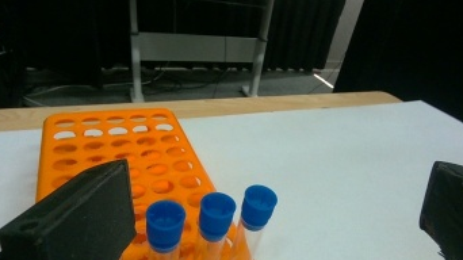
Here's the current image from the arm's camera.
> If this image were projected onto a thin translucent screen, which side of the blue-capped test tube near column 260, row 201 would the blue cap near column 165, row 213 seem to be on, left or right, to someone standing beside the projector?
left
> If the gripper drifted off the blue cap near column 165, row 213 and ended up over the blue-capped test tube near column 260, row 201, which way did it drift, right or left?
right
